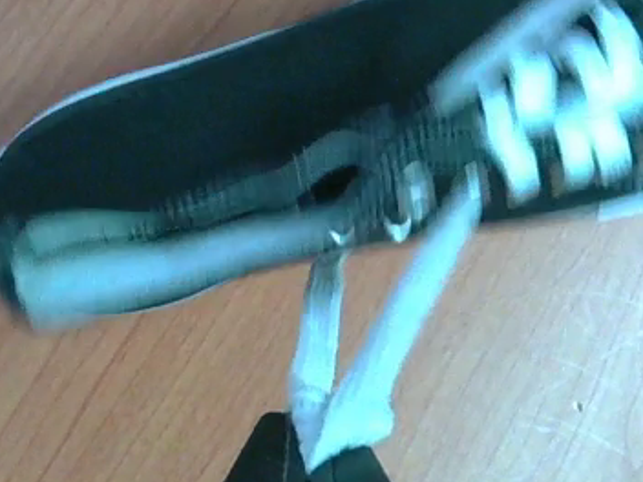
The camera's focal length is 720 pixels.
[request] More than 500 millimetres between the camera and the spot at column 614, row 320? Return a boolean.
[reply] false
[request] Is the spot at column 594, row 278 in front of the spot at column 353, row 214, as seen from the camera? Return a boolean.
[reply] false
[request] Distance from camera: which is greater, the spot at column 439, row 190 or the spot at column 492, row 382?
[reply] the spot at column 492, row 382
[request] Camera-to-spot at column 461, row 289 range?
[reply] 245 millimetres
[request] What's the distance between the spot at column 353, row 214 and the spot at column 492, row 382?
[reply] 104 millimetres
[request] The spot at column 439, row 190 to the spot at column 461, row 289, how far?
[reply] 83 millimetres
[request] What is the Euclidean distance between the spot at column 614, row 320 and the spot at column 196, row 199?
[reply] 159 millimetres
